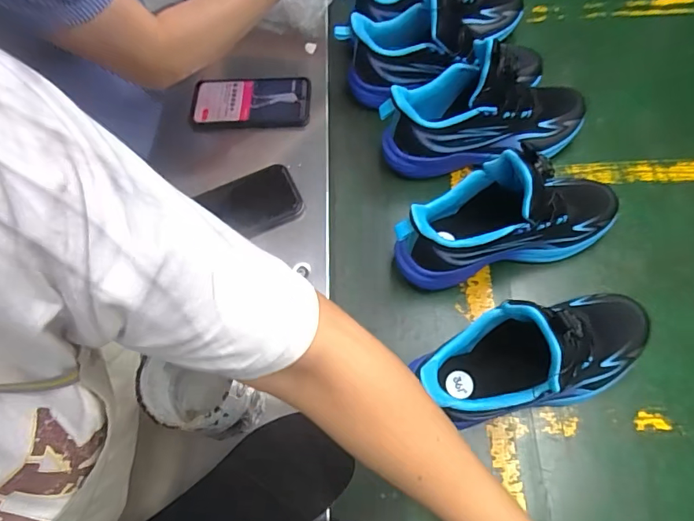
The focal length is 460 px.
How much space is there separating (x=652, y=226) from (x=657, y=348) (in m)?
0.158

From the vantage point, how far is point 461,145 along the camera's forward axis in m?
0.560

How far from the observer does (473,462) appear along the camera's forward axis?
0.919 ft

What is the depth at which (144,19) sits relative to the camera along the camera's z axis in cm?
51.4

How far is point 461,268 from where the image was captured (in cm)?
50.4

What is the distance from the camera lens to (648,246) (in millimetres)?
552

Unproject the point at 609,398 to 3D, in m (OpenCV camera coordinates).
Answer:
(0.278, 0.146, 0.485)

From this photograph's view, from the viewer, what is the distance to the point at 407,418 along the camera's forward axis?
266mm

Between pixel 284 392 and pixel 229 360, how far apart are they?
0.052 m

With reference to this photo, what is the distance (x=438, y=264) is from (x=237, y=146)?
34.1cm

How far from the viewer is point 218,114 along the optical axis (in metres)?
0.649

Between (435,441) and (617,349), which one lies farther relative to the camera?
(617,349)

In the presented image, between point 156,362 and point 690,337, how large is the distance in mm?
551

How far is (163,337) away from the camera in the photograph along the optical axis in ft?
0.699

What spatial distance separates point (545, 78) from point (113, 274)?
0.650 metres

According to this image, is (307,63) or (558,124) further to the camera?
(307,63)

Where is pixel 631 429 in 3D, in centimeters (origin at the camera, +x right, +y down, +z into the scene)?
(29.5, 17.5, 47.4)

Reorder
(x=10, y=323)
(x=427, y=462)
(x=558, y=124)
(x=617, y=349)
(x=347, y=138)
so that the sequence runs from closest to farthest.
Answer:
(x=10, y=323) < (x=427, y=462) < (x=617, y=349) < (x=558, y=124) < (x=347, y=138)

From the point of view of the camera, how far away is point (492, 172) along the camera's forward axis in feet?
1.573

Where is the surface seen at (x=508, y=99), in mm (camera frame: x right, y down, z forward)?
(189, -188, 535)

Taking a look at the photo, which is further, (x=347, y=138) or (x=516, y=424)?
(x=347, y=138)

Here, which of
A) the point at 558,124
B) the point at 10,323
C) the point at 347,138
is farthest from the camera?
the point at 347,138

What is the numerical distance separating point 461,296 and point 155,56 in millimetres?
466
